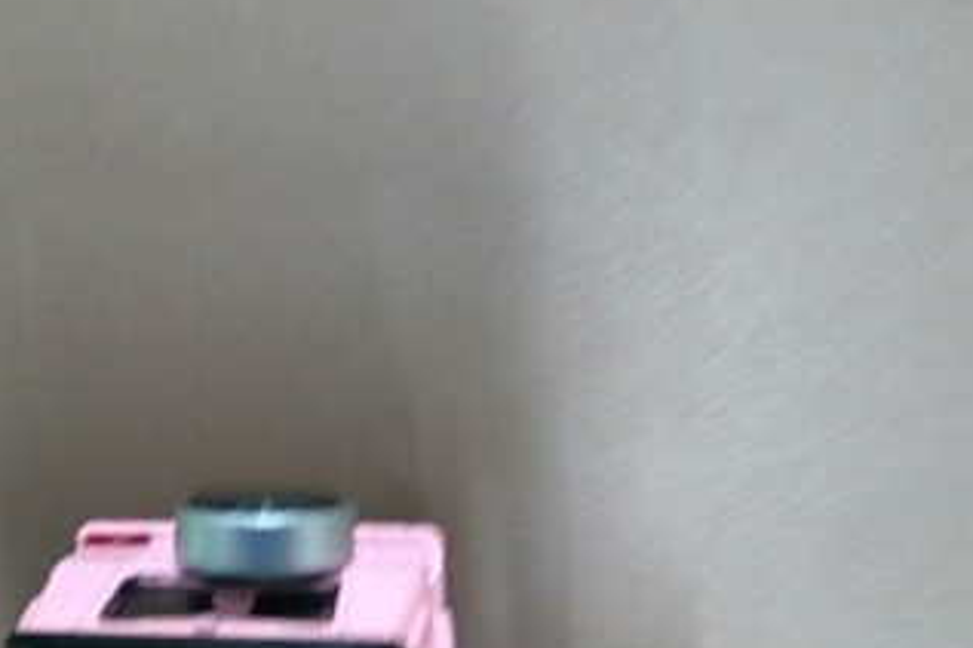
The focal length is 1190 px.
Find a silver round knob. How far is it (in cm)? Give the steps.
Location: (237, 532)
Edge pixels: (176, 537), (351, 537)
Size in the image = 351 − 176 = 175 px
True size ≈ 1.8 cm
Distance from the camera = focal length × true size ÷ size in the image = 1190 × 1.8 ÷ 175 = 12.2 cm
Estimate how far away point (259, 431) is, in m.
0.166
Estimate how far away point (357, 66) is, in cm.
16.2
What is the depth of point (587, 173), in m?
0.162
